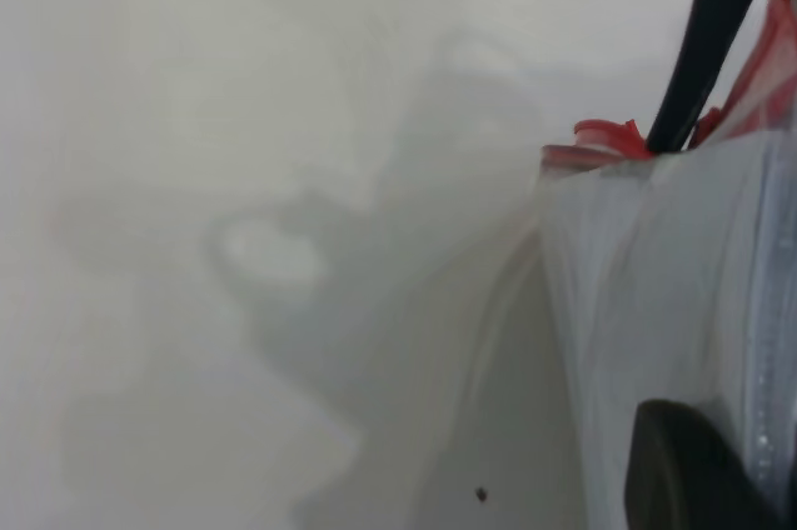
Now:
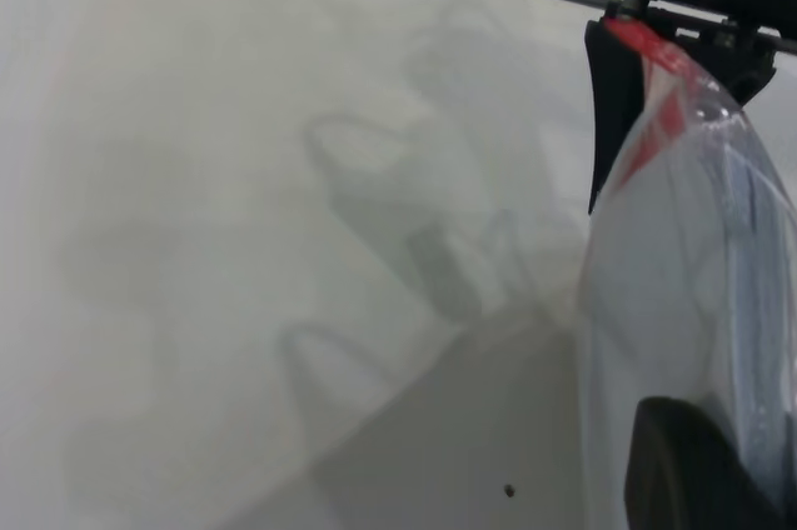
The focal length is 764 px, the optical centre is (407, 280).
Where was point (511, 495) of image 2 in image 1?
[483, 500]
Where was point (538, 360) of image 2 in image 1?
[505, 348]
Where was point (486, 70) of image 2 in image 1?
[432, 33]
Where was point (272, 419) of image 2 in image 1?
[220, 445]
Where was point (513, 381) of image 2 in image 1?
[479, 374]
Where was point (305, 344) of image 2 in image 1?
[252, 357]
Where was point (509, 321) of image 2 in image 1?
[472, 309]
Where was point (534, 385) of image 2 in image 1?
[502, 376]
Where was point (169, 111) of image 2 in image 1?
[85, 111]
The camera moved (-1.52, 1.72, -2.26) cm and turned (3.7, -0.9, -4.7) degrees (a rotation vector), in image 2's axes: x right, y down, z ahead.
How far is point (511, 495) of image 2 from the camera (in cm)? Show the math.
Same point in image 1: (483, 500)
Lens distortion: small
With the camera's turn undone = (483, 500) rotated by (-3.7, 0.9, 4.7) degrees = (476, 561)
Disparity in y = 561 - 495 = 66 px
Pixels from centre = 561 - 280 = 281 px
Depth = (focal length × move down - pixels from centre × move ahead) / disparity = (764 × 1.72 - 281 × (-2.26)) / 66 = (1314.08 - (-635.06)) / 66 = 1949.14 / 66 = 29.5 cm
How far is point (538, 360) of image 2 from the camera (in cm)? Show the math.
Same point in image 1: (505, 348)
Lens distortion: small
With the camera's turn undone = (505, 348) rotated by (-3.7, 0.9, 4.7) degrees = (510, 407)
Disparity in y = 407 - 360 = 47 px
Pixels from centre = 407 - 280 = 127 px
Depth = (focal length × move down - pixels from centre × move ahead) / disparity = (764 × 1.72 - 127 × (-2.26)) / 47 = (1314.08 - (-287.02)) / 47 = 1601.1 / 47 = 34.1 cm
